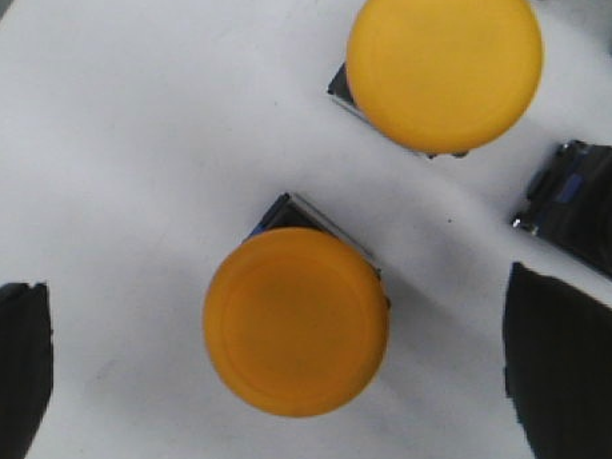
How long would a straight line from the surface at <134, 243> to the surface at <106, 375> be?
About 44 mm
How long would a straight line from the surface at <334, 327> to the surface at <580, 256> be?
About 74 mm
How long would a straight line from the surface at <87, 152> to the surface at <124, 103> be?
About 20 mm
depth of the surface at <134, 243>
About 211 mm
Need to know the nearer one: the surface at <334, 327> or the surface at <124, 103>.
The surface at <334, 327>
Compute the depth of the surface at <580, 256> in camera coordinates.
About 170 mm
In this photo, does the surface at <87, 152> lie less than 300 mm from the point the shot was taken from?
Yep
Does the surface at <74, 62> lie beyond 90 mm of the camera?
Yep
